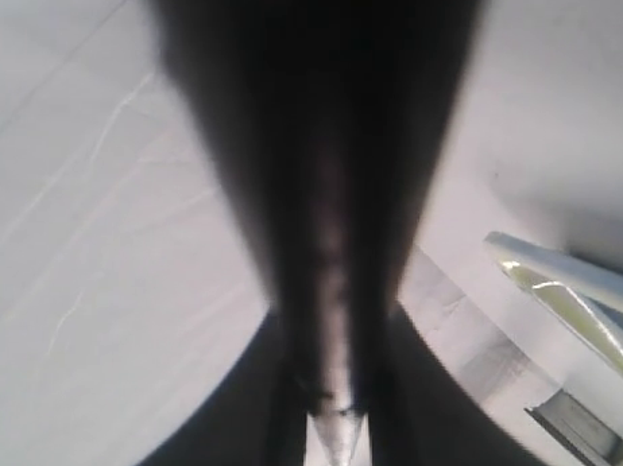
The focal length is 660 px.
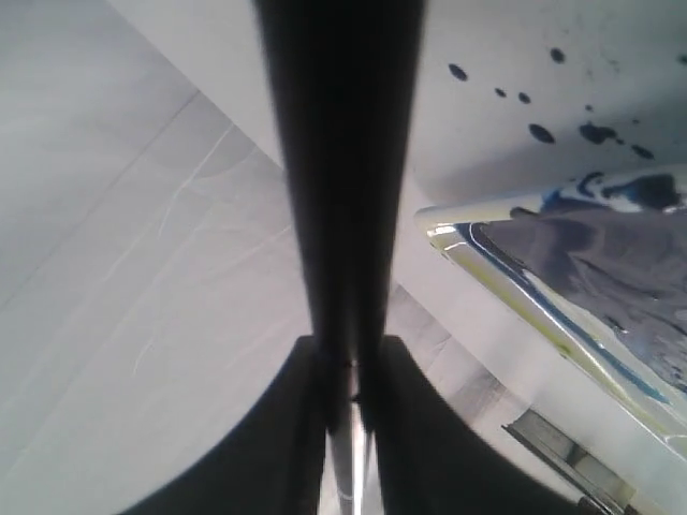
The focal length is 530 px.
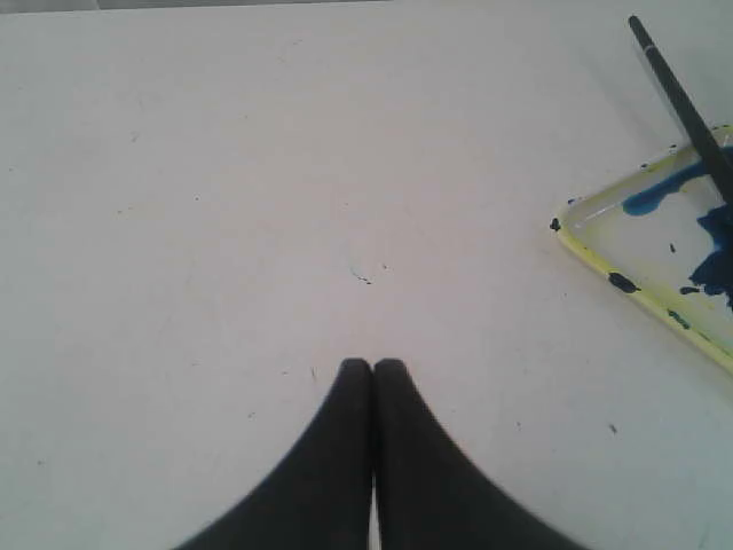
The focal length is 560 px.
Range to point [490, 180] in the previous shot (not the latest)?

161 millimetres.

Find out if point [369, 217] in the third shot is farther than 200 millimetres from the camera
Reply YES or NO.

YES.

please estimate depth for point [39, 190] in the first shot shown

509 millimetres.

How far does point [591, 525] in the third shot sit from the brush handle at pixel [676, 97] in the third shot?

324 millimetres.

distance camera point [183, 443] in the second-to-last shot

688 millimetres.

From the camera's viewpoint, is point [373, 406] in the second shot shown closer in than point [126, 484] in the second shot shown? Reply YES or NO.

YES.

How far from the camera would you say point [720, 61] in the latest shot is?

492 millimetres.

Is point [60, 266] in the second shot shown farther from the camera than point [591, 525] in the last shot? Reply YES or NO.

YES.

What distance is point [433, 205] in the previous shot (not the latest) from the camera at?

233 millimetres.

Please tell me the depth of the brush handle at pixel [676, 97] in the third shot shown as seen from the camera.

415 millimetres.

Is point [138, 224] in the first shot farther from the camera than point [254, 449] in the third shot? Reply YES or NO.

YES.

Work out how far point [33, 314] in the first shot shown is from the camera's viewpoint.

561 millimetres.

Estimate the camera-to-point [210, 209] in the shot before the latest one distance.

590 millimetres.

